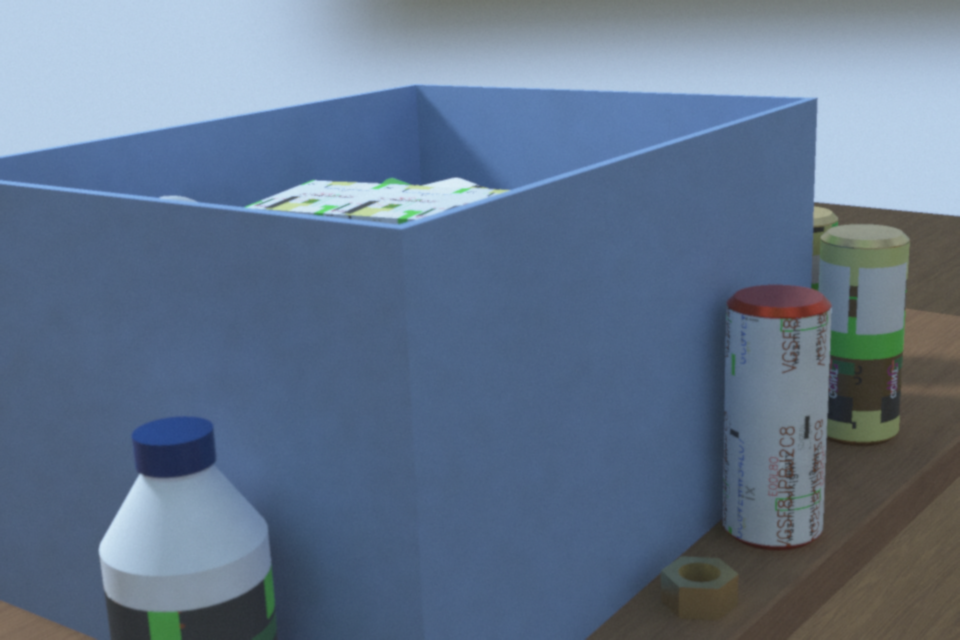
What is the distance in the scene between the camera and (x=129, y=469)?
0.572 meters

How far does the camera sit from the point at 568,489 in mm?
571

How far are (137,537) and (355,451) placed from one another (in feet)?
0.279

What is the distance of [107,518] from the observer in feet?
1.937

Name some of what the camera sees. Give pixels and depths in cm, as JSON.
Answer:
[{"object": "can", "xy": [864, 330], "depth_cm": 79.2}]

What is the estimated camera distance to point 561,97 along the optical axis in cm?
85.5

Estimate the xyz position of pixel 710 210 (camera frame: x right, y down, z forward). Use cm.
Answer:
(11.8, -5.6, 65.7)

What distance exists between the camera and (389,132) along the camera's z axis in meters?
0.903

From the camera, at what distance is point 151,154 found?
73.0 centimetres

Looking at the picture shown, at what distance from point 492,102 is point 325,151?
0.123m

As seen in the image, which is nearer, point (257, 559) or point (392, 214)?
point (257, 559)

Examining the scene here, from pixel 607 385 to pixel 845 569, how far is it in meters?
0.207

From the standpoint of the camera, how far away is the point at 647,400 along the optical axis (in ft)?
2.052

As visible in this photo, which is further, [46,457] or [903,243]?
[903,243]

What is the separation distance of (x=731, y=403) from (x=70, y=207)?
343 millimetres

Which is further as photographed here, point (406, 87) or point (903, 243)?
point (406, 87)

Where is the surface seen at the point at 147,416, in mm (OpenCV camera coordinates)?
(-143, 42, 555)

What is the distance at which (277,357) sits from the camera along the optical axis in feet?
1.639
